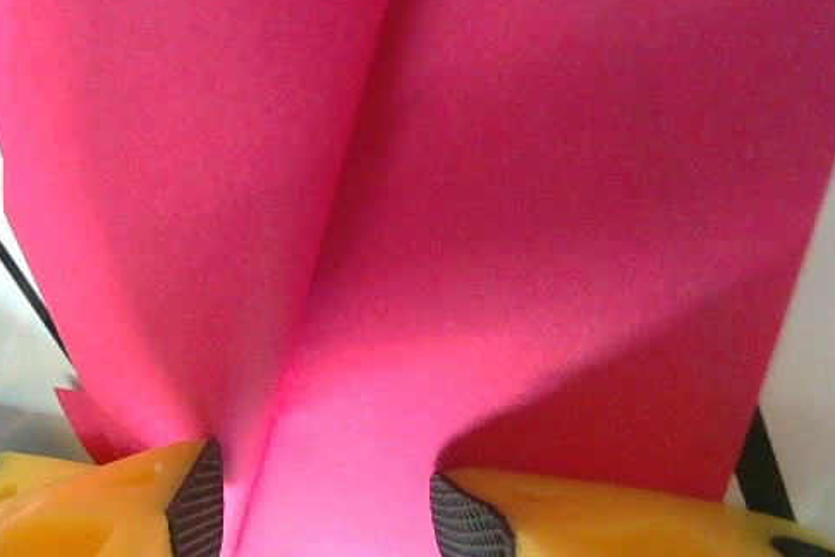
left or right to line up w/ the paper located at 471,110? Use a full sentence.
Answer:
Relative to the end effector, the paper located at 471,110 falls on the right.
